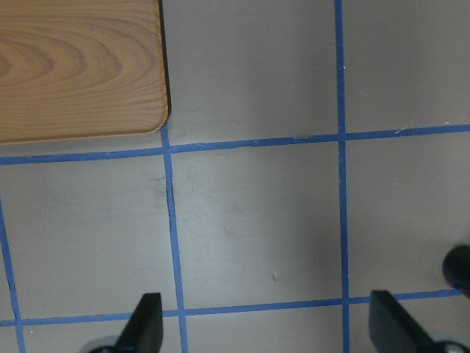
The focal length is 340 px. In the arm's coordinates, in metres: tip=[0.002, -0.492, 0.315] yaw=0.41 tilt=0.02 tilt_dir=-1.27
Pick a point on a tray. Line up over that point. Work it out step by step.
Tray: pixel (84, 65)
Spot straight below the gripper: (246, 191)
Gap right in the picture ≈ -0.214 m
Gap up in the picture ≈ 0.169 m
Picture right, in the arm's axes = (cos(yaw), sin(yaw)) = (cos(0.41), sin(0.41)) = (0.917, 0.399)
Picture up, in the arm's axes = (-sin(yaw), cos(yaw)) = (-0.399, 0.917)
Move = gap right × picture right + gap up × picture up = -0.214 × (0.917, 0.399) + 0.169 × (-0.399, 0.917) = (-0.264, 0.070) m
New position = tip + move = (0.002, -0.492) + (-0.264, 0.070) = (-0.262, -0.422) m
Length of the move = √((-0.264)² + 0.070²) = 0.273 m
Lined up before the move (within 0.02 m)? 0.273 ≥ 0.02, so no
